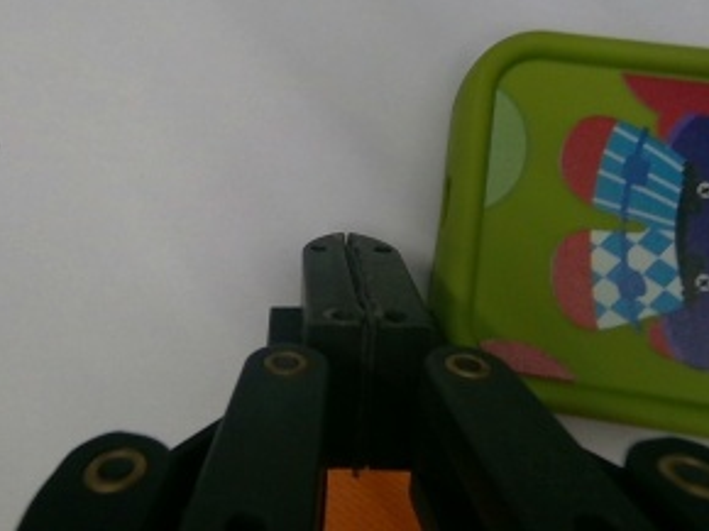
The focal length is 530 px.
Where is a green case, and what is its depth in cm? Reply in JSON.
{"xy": [622, 258], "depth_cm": 10.0}
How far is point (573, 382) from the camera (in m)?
0.096
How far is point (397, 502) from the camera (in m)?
0.086
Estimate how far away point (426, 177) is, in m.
0.117
